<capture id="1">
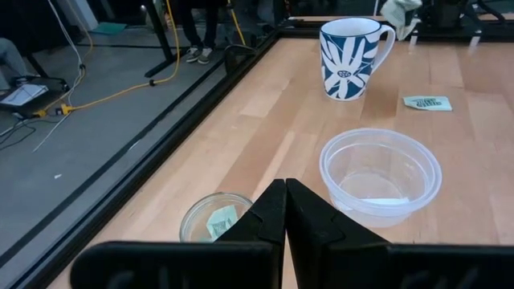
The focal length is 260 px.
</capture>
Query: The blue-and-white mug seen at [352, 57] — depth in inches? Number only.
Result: 14.2
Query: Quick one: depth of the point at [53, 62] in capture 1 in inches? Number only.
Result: 142.7
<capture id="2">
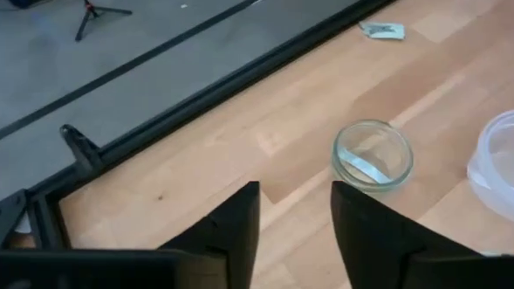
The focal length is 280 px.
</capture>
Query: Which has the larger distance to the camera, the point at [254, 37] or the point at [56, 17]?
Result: point at [56, 17]
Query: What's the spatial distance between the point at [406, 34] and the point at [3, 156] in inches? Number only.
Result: 70.6
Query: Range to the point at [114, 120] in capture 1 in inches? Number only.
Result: 89.4
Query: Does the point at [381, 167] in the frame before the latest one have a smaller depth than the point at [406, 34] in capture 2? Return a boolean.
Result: true
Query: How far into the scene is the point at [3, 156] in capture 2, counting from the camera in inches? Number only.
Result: 55.3
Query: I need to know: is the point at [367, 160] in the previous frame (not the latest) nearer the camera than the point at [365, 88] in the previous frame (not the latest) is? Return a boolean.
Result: true
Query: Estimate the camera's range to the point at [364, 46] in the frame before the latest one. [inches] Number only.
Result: 13.6
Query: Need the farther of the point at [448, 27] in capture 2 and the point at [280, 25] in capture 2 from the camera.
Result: point at [280, 25] in capture 2
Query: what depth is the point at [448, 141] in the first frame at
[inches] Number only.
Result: 12.6
